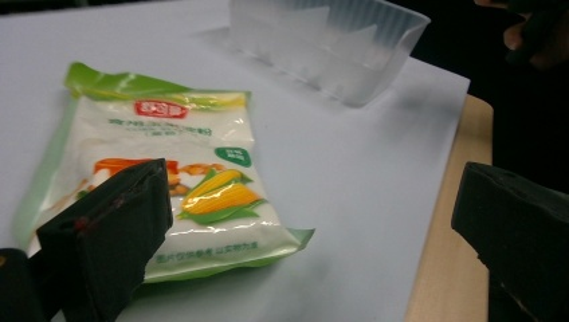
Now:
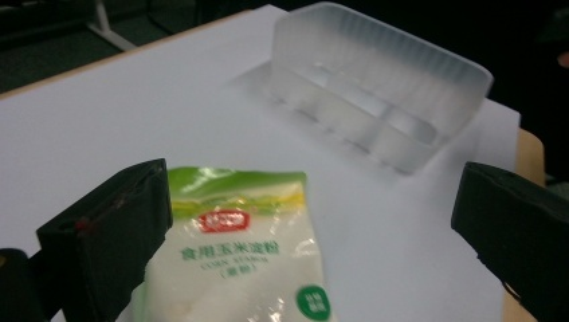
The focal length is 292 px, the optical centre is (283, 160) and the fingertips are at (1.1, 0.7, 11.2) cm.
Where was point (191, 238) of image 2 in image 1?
[123, 115]
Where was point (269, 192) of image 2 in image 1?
[209, 95]
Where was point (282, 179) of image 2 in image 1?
[226, 91]
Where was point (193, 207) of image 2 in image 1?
[131, 97]
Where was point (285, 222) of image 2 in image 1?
[222, 117]
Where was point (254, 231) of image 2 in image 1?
[190, 120]
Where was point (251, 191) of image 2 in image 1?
[192, 93]
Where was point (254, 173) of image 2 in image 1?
[199, 88]
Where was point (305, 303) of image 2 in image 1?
[223, 152]
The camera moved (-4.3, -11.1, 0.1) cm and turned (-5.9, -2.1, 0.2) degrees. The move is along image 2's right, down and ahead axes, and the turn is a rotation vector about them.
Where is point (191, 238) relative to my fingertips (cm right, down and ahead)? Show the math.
In image 1: (123, 115)
Lens distortion: small
Without the rotation = (123, 115) rotated by (5.9, 2.1, -0.2) degrees = (133, 85)
Parallax in y = 85 - 238 = -153 px
Pixels from centre = 85 - 160 = -75 px
Depth = (focal length × move down - pixels from centre × move ahead) / parallax = (292 × (-11.1) - (-75) × 0.1) / (-153) = (-3241.2 - (-7.5)) / (-153) = -3233.7 / (-153) = 21.1 cm
Right of the camera = (x - centre x) × depth / focal length = (191 - 283) × 21.1 / 292 = -6.6 cm
Down from the camera = (y - centre y) × depth / focal length = (238 - 160) × 21.1 / 292 = 5.6 cm
Offset = (right, down, depth) - fingertips = (-6.6, 5.6, 21.1) - (1.1, 0.7, 11.2) = (-7.7, 4.9, 9.9) cm
Would closing now pinch that exact spot? no
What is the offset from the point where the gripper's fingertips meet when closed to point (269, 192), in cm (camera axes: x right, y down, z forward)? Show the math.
In image 1: (209, 95)
Lens distortion: small
Without the rotation = (209, 95) rotated by (5.9, 2.1, -0.2) degrees = (218, 64)
Parallax in y = 64 - 192 = -128 px
Pixels from centre = 64 - 160 = -96 px
Depth = (focal length × move down - pixels from centre × move ahead) / parallax = (292 × (-11.1) - (-96) × 0.1) / (-128) = (-3241.2 - (-9.6)) / (-128) = -3231.6 / (-128) = 25.2 cm
Right of the camera = (x - centre x) × depth / focal length = (269 - 283) × 25.2 / 292 = -1.2 cm
Down from the camera = (y - centre y) × depth / focal length = (192 - 160) × 25.2 / 292 = 2.8 cm
Offset = (right, down, depth) - fingertips = (-1.2, 2.8, 25.2) - (1.1, 0.7, 11.2) = (-2.3, 2.1, 14.0) cm
Would closing now pinch that exact spot? no
